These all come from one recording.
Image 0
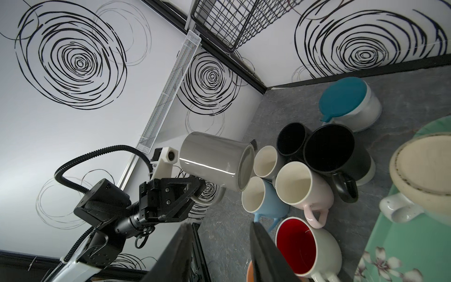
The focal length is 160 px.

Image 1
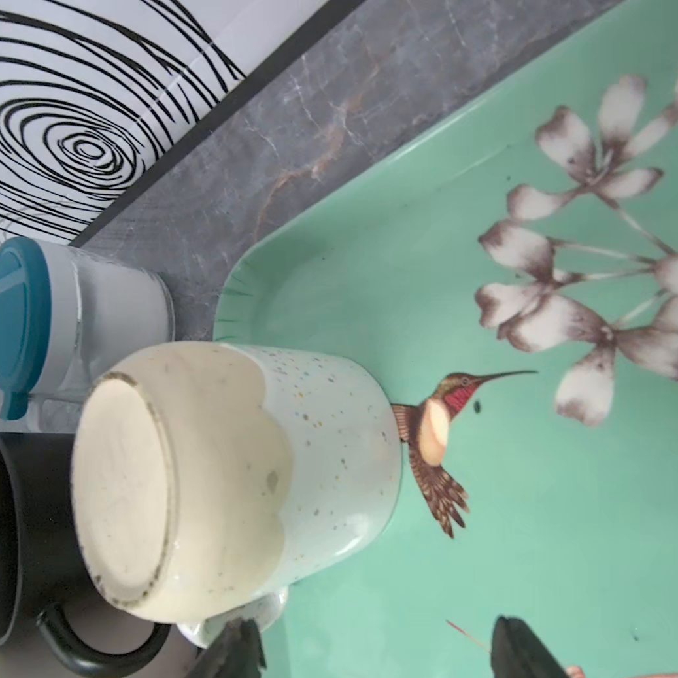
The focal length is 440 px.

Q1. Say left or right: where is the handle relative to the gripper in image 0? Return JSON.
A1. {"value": "right"}

